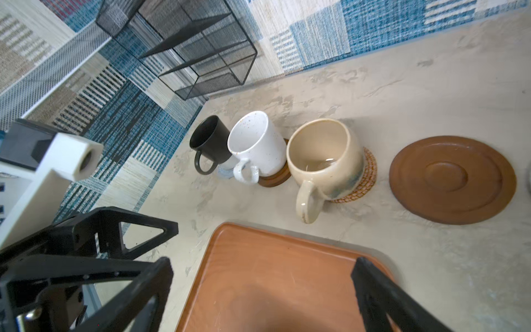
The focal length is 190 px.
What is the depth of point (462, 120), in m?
0.254
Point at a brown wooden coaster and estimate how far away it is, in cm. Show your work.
Pixel: (452, 179)
Opposite edges: (449, 224), (456, 136)
Apparent span = sqrt((456 - 449)^2 + (224 - 136)^2) = 88 px
True span: about 10.8 cm
Distance from the camera = focal length * true span / apparent span = 190 * 10.8 / 88 = 23.3 cm
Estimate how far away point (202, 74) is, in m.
0.719
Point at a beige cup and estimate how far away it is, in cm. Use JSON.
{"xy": [325, 151], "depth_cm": 30.7}
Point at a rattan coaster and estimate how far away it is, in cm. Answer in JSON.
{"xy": [367, 181], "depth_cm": 27.6}
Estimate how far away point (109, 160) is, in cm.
63.4
